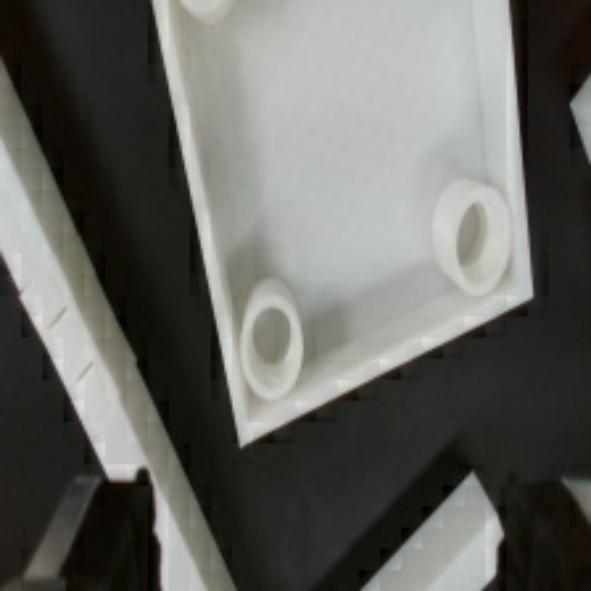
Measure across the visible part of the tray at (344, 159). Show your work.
Actual size ≈ 16.7 cm
Edge pixels: (195, 223), (522, 159)
Size in the image = √((522 - 195)² + (223 - 159)²) = 333 px
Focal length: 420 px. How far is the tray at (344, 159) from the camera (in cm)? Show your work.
Depth = focal length × actual size / size in the image = 420 × 16.7 / 333 = 21.1 cm
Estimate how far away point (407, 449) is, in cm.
26.0
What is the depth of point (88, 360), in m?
0.209
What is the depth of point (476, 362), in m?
0.256
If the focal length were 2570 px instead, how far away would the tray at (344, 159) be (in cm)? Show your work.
Depth = focal length × actual size / size in the image = 2570 × 16.7 / 333 = 128.9 cm
